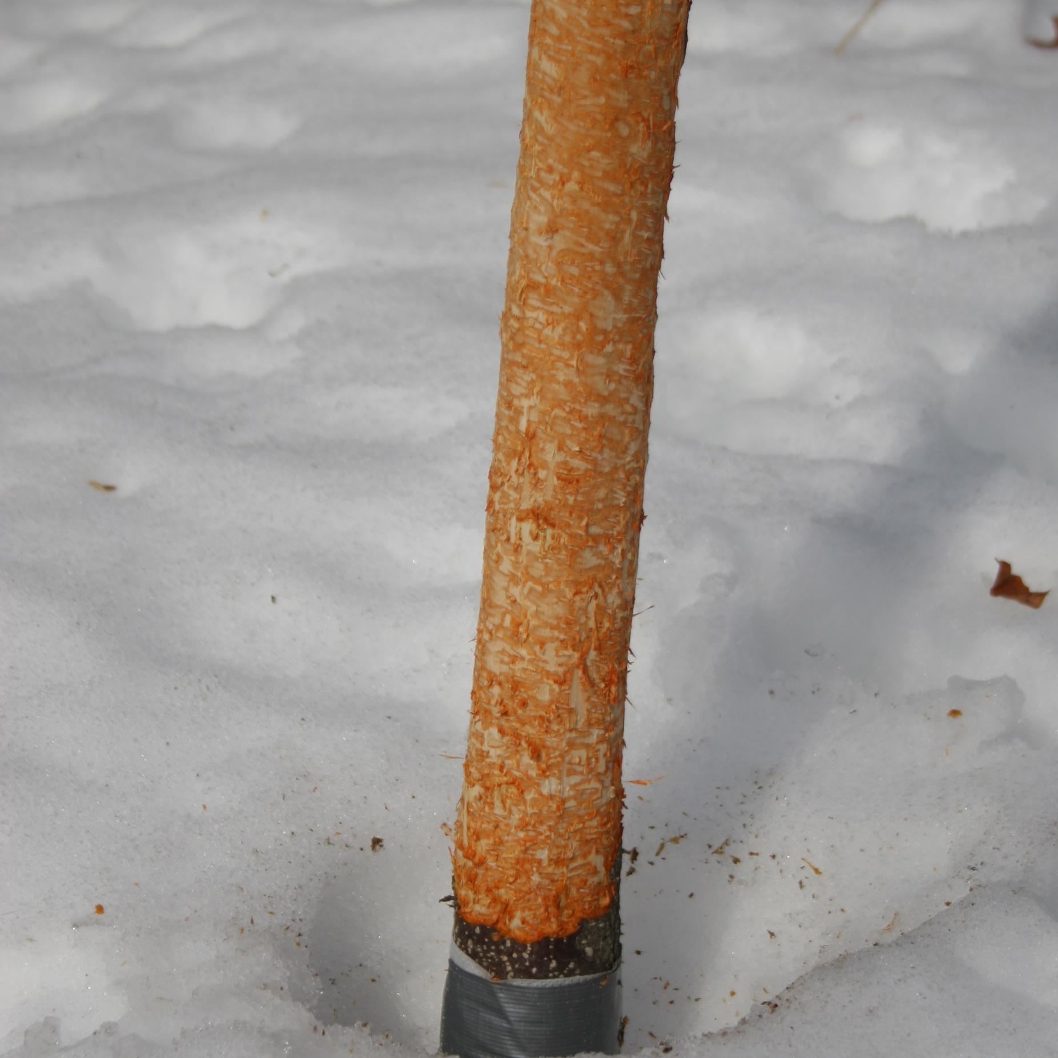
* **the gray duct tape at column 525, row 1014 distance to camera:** 28.2 in
